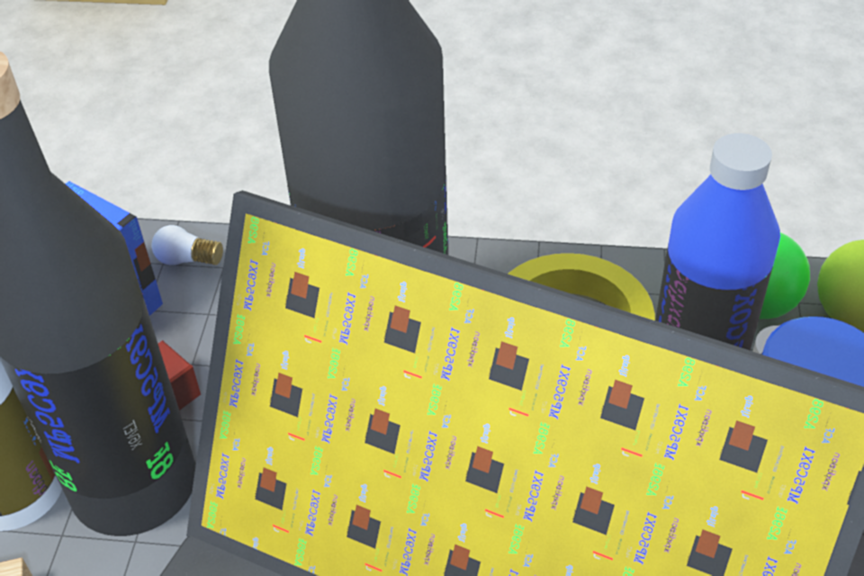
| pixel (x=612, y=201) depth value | 213.0 cm. |
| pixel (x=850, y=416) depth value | 49.2 cm. |
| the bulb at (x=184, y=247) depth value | 79.6 cm. |
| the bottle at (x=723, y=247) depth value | 62.0 cm. |
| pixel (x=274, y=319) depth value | 59.4 cm. |
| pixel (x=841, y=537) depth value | 50.7 cm. |
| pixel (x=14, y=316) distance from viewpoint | 53.0 cm. |
